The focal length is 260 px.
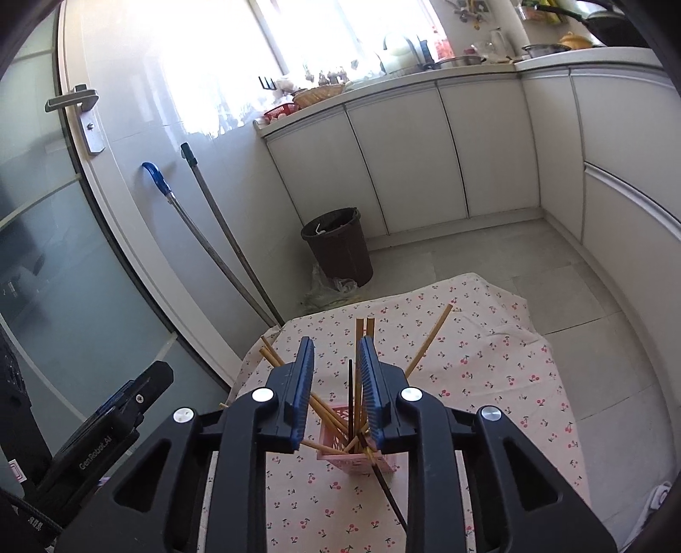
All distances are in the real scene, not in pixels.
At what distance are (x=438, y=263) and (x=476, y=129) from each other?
0.620 m

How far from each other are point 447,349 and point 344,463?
0.851 ft

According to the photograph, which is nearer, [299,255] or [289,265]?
[289,265]

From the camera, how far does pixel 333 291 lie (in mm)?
1066

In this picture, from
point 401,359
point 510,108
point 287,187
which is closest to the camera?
point 401,359

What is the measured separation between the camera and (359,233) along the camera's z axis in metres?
1.054

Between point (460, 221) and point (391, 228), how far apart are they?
0.341m

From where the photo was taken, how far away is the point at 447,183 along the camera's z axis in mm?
1032

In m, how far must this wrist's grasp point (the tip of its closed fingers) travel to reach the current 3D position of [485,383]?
0.334

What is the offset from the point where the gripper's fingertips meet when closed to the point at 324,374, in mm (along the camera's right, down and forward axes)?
(-22, 141, 344)

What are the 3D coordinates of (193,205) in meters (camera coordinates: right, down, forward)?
(-0.411, -0.217, 0.653)

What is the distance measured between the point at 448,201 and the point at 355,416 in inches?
42.36

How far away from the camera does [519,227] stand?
1.036 metres

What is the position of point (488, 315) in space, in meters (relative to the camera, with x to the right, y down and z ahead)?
(0.286, 0.065, 0.429)

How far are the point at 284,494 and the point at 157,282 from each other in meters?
0.429

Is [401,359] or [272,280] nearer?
[401,359]

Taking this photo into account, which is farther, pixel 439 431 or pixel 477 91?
pixel 477 91

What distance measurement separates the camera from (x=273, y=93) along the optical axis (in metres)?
1.218

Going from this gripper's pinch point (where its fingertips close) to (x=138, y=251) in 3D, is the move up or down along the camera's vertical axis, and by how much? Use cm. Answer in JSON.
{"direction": "up", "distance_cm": 9.0}

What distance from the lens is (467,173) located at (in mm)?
978

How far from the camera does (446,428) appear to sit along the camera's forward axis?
6.4 cm

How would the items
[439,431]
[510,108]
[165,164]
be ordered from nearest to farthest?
[439,431]
[165,164]
[510,108]

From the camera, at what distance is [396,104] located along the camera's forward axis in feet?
2.857

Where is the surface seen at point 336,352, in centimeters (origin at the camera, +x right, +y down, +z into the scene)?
(0.0, 14.2, 51.1)

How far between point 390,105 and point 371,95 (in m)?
0.088

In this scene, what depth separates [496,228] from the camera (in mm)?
1104

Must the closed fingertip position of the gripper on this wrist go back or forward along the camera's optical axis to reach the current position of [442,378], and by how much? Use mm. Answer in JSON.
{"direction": "forward", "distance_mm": 246}
